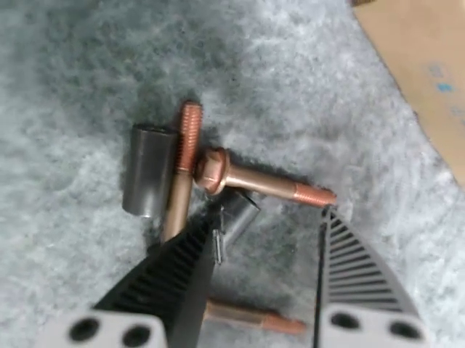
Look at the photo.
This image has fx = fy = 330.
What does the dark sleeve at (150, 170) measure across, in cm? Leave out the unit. 1.7
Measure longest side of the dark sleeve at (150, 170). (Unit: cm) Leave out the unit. 3.6
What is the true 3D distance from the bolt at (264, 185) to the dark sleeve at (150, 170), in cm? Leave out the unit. 5.2
